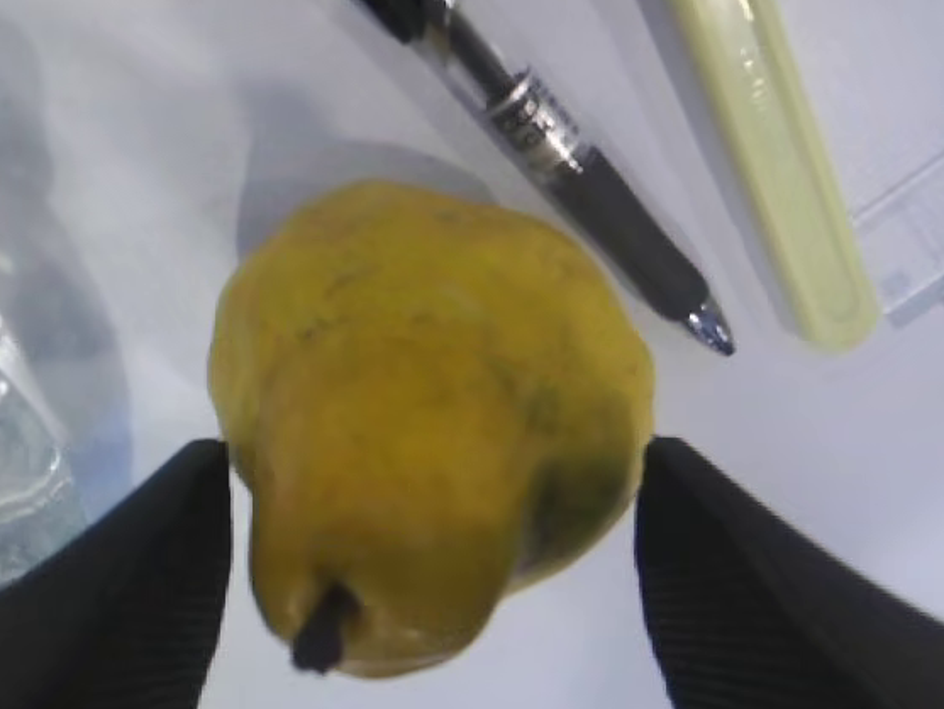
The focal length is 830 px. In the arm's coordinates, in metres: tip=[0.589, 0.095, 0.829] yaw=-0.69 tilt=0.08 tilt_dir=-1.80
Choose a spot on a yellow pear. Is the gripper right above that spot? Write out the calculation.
Yellow pear: at (431, 370)
Where the gripper would land: (435, 498)
Error right in the picture ≈ -0.001 m
Error up in the picture ≈ 0.025 m
Picture right, in the arm's axes = (cos(yaw), sin(yaw)) = (cos(-0.69), sin(-0.69)) = (0.771, -0.637)
Picture up, in the arm's axes = (-sin(yaw), cos(yaw)) = (0.637, 0.771)
Move = error right × picture right + error up × picture up = -0.001 × (0.771, -0.637) + 0.025 × (0.637, 0.771) = (0.015, 0.020) m
Target = tip + move = (0.589, 0.095) + (0.015, 0.020) = (0.604, 0.115) m
Distance to move = √(0.015² + 0.020²) = 0.025 m
Lined up (within 0.02 m)? 0.025 ≥ 0.02, so no
